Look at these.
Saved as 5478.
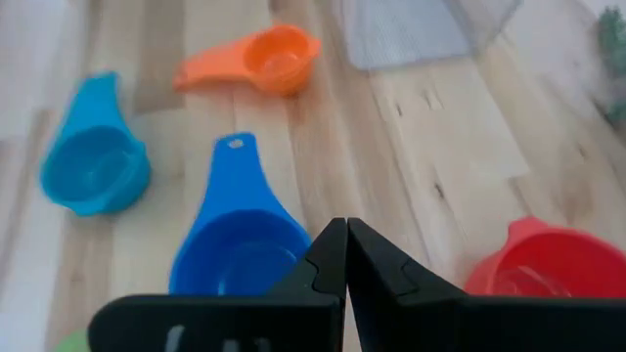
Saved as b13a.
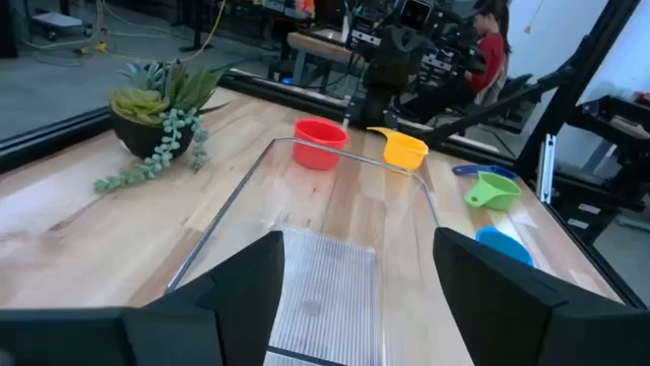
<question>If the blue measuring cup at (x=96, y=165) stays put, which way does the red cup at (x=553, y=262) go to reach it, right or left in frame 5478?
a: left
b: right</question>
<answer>a</answer>
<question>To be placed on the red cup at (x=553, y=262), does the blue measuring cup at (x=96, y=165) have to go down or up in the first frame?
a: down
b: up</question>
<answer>a</answer>
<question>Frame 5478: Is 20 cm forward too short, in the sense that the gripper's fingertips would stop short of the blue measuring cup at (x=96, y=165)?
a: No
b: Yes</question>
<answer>a</answer>
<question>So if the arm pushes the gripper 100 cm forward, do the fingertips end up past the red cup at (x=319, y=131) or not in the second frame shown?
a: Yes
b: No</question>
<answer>a</answer>
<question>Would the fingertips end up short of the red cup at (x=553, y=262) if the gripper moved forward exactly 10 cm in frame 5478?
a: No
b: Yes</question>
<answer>a</answer>
